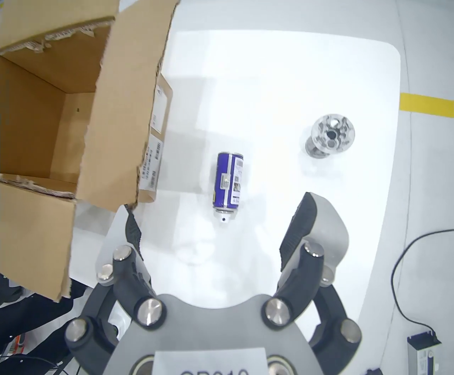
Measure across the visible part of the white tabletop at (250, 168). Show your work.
Physical span: about 40.1 cm
Edges: (162, 159), (388, 184)
Span in pixels = sqrt((388 - 162)^2 + (184 - 159)^2) = 227 px
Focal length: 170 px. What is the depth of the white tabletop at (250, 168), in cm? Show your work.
Depth = focal length * physical span / span in pixels = 170 * 40.1 / 227 = 30.0 cm
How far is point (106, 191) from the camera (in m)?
0.179
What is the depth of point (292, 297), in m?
0.060
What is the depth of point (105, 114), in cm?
18.4
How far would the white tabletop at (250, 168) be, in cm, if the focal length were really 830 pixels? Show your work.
Depth = focal length * physical span / span in pixels = 830 * 40.1 / 227 = 146.6 cm
